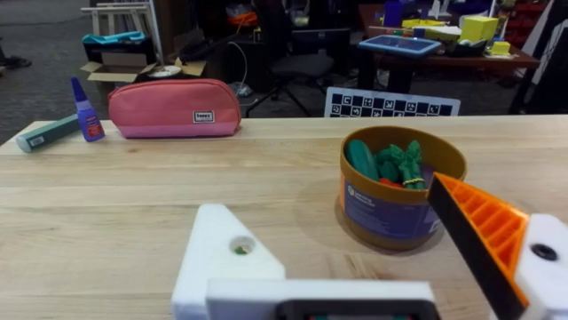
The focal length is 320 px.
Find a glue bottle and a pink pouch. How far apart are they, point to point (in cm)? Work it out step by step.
Glue bottle: at (85, 112), depth ≈ 58.4 cm
Pink pouch: at (173, 108), depth ≈ 57.2 cm
Gap across the image ≈ 16.3 cm
Depth gap = 58.4 - 57.2 = 1.2 cm
Straight-line distance = sqrt(gap across the image^2 + depth gap^2) = sqrt(16.3^2 + 1.2^2) = 16.3 cm
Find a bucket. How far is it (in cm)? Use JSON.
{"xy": [398, 192], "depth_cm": 31.4}
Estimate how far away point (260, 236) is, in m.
0.395
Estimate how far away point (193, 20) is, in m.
3.701
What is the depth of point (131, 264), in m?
0.358
